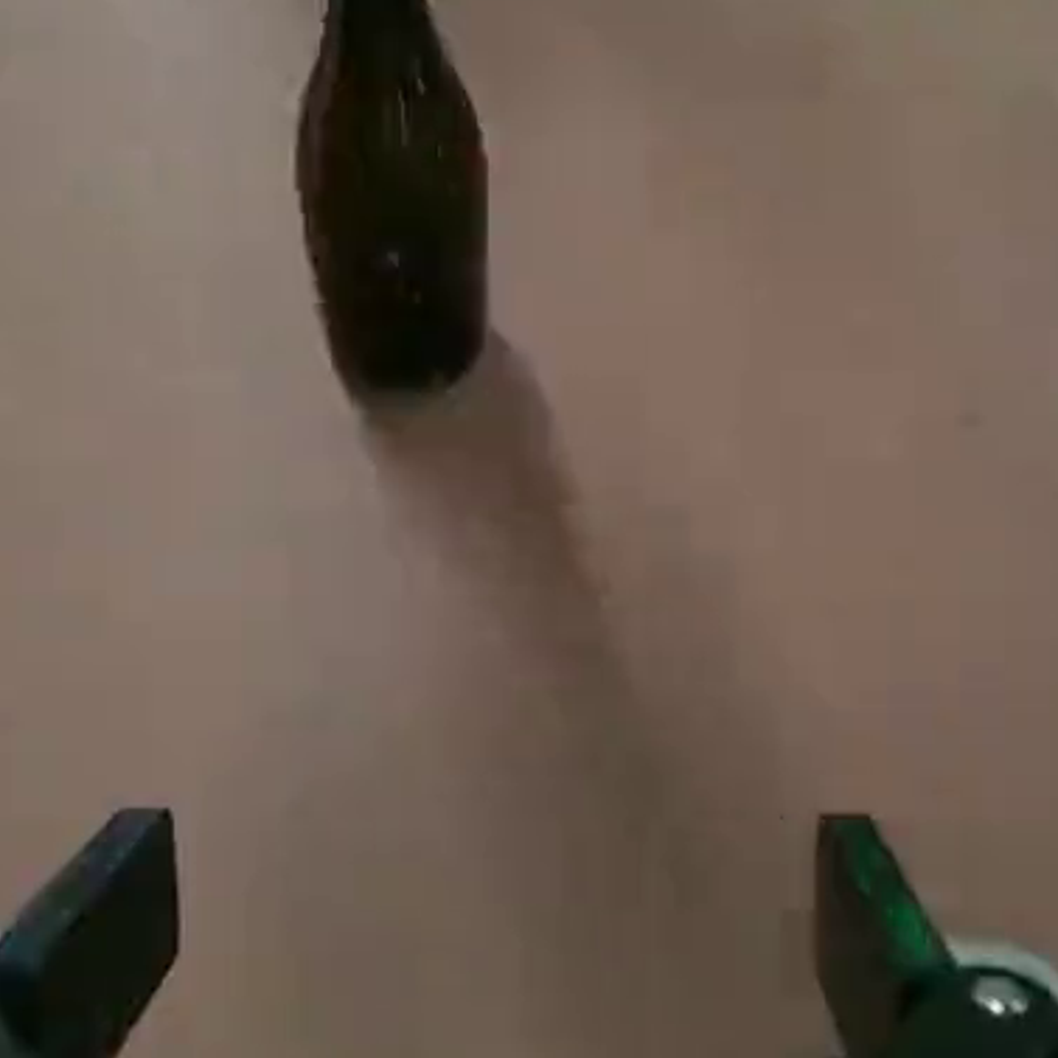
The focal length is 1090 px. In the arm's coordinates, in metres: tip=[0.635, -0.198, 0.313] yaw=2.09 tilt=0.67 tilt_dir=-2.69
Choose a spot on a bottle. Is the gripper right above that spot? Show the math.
Bottle: at (391, 164)
Going straight down, the gripper lands at: (512, 1019)
Offset right in the picture ≈ -0.059 m
Offset up in the picture ≈ 0.306 m
Picture right, in the arm's axes = (cos(yaw), sin(yaw)) = (cos(2.09), sin(2.09)) = (-0.496, 0.868)
Picture up, in the arm's axes = (-sin(yaw), cos(yaw)) = (-0.868, -0.496)
Move = offset right × picture right + offset up × picture up = -0.059 × (-0.496, 0.868) + 0.306 × (-0.868, -0.496) = (-0.236, -0.203) m
Goal = tip + move = (0.635, -0.198) + (-0.236, -0.203) = (0.399, -0.401) m
Distance to move = √((-0.236)² + (-0.203)²) = 0.311 m
Lined up (within 0.02 m)? 0.311 ≥ 0.02, so no
